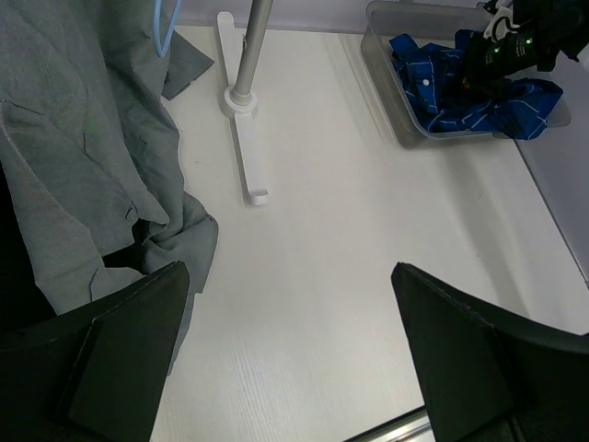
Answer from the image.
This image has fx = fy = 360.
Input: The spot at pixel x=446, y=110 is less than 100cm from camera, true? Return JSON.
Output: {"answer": true}
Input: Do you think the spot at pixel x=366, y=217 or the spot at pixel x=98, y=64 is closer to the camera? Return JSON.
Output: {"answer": "spot at pixel x=98, y=64"}
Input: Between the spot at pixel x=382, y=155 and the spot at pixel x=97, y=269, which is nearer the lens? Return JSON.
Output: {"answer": "spot at pixel x=97, y=269"}
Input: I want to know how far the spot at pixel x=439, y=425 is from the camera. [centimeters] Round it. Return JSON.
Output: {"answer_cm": 11}
